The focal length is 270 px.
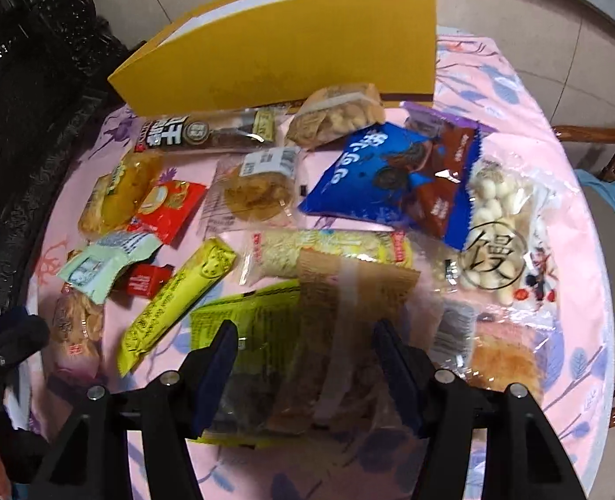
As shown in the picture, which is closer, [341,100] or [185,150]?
[341,100]

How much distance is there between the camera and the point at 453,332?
106 millimetres

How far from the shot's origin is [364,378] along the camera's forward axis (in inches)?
4.51

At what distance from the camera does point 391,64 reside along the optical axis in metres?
0.18

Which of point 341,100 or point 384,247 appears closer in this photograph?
point 384,247

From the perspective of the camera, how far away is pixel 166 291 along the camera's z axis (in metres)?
0.17

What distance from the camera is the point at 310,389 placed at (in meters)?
0.12

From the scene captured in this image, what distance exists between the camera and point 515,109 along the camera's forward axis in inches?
7.40

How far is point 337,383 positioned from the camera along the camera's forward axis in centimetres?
11.6

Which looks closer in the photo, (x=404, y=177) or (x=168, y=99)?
(x=404, y=177)

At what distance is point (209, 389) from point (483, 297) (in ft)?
0.48

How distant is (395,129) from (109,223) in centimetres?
28.3

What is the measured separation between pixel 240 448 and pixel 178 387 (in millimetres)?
106

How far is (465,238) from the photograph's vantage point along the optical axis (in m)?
0.12

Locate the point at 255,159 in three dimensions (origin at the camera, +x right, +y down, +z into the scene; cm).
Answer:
(-3.9, -6.9, 19.5)

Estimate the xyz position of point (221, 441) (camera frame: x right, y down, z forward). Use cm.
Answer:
(-5.3, 11.6, 12.8)

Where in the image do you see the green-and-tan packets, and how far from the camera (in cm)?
(305,320), 12.7 cm

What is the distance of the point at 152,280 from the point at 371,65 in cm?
24.9
